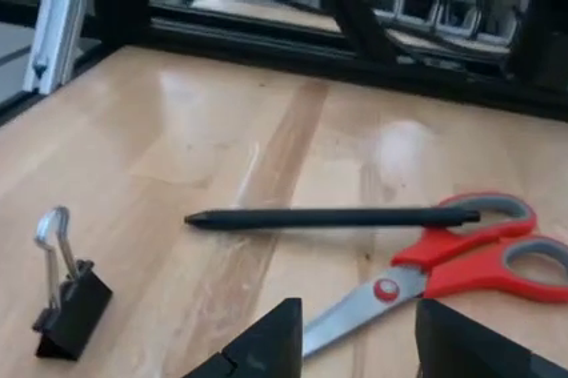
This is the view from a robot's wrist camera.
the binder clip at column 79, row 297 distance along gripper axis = 4.3 centimetres
